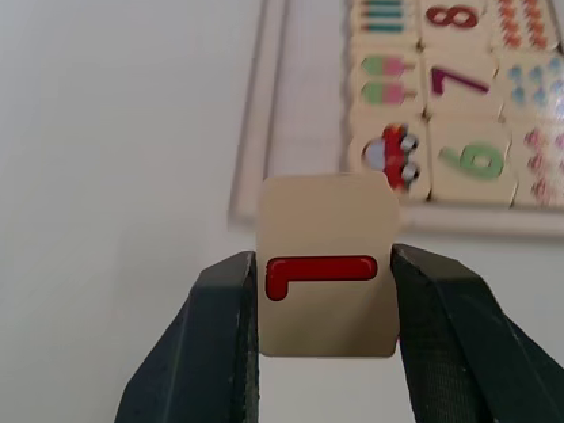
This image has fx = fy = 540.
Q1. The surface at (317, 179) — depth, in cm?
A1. 10.1

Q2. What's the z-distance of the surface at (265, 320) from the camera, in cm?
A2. 9.7

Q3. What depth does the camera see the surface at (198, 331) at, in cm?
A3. 7.0

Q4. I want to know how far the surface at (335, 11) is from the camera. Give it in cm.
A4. 24.8

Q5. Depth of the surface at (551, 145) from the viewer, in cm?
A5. 20.3

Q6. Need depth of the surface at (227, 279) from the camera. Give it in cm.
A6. 8.4

